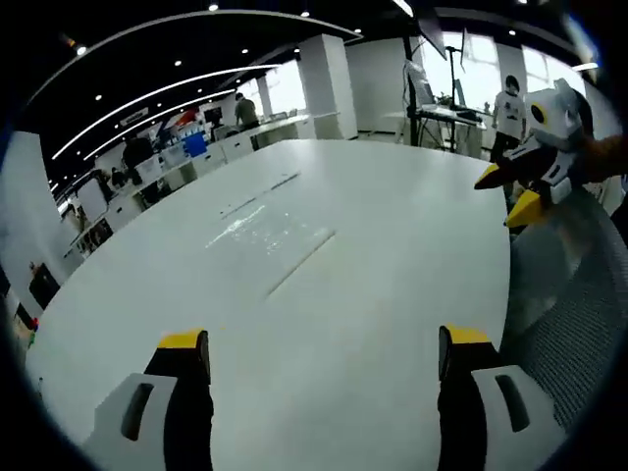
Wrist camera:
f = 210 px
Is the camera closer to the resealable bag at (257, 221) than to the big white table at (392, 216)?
No.
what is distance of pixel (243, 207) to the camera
Around 50.3 cm.
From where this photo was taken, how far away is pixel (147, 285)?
Around 31.6 cm.
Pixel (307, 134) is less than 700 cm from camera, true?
Yes.
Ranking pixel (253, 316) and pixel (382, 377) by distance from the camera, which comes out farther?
Pixel (253, 316).
